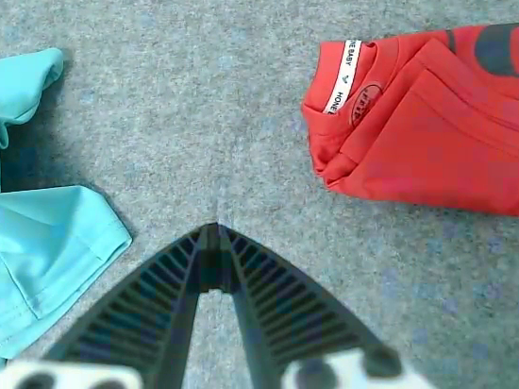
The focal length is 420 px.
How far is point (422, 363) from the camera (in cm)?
27.2
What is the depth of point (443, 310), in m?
0.275
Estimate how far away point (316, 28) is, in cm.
31.6
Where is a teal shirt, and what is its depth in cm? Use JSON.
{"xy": [9, 219], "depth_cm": 27.5}
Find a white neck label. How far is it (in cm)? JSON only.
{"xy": [342, 76], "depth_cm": 27.7}
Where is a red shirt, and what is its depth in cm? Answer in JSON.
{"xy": [435, 148], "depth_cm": 26.7}
